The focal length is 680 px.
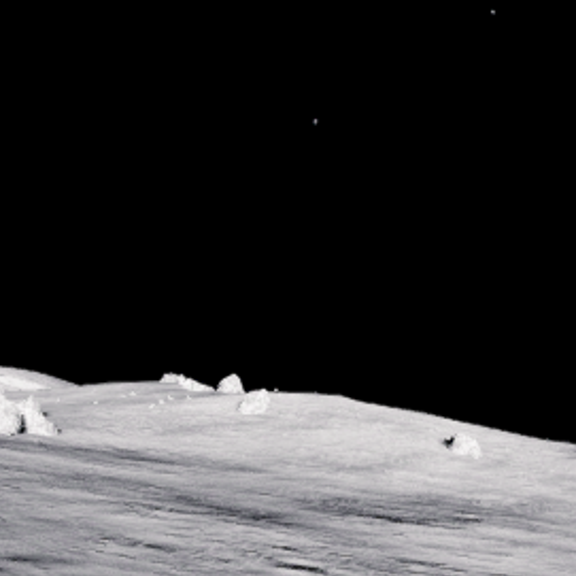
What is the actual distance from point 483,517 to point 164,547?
27.0 m

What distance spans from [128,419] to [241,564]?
179 ft

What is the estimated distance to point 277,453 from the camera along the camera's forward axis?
202 feet

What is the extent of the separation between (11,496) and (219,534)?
8.74 m

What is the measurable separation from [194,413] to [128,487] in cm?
4274

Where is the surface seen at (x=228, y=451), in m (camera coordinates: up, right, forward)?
(-15.31, -5.14, 60.20)

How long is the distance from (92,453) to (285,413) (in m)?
31.7

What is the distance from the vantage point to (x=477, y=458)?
68.3 meters

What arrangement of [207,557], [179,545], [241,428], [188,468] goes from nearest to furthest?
[207,557] → [179,545] → [188,468] → [241,428]

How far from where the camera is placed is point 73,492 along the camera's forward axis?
3021 cm

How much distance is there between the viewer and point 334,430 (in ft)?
239

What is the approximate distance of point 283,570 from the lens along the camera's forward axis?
1979 centimetres

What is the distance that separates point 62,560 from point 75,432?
46663mm

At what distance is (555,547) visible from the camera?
1311 inches

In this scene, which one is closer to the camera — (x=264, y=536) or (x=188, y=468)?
(x=264, y=536)

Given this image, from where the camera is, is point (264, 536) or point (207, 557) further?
point (264, 536)

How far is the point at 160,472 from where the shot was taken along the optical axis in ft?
144

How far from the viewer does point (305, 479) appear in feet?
166

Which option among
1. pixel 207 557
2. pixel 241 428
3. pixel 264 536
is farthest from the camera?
pixel 241 428

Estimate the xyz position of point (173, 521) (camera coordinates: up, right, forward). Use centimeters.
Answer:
(-931, -435, 2591)

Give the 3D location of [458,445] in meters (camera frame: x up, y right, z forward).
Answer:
(-17.26, 18.00, 69.32)

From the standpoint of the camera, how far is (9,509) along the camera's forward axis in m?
24.1
